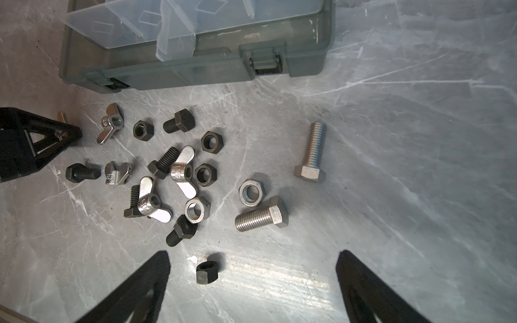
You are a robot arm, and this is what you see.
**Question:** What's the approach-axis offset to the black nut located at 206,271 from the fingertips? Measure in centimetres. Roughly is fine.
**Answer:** 5 centimetres

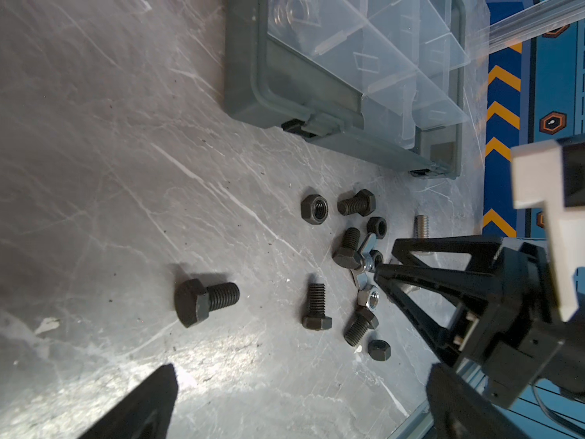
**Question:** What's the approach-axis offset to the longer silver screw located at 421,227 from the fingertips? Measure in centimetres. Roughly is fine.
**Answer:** 25 centimetres

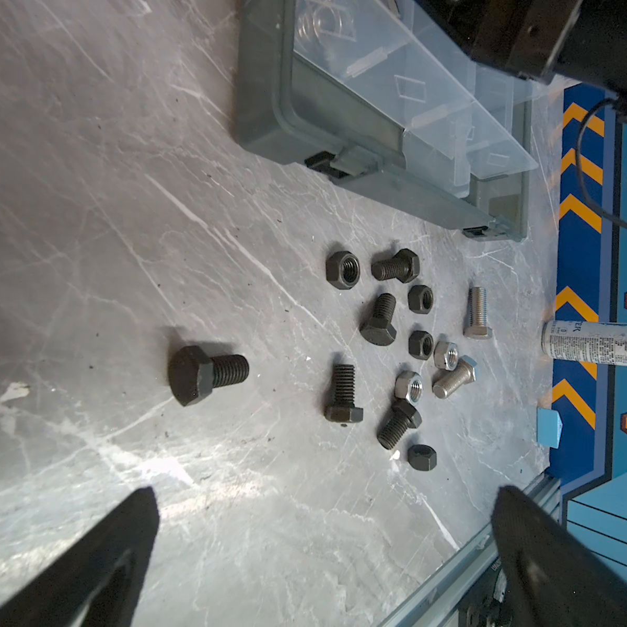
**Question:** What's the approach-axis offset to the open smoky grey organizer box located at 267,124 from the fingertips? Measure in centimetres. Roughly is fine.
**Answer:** 11 centimetres

